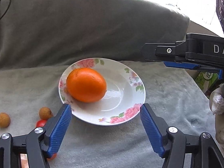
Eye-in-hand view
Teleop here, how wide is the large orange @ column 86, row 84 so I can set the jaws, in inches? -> Looks like 2.8 inches.
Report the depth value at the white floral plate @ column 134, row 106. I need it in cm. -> Around 22.9 centimeters.
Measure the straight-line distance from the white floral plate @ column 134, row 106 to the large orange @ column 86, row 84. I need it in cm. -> I get 10.1 centimeters.
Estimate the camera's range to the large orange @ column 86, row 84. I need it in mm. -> Maybe 205 millimeters.
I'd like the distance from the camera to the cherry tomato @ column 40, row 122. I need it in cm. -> Roughly 16.8 centimeters from the viewpoint.
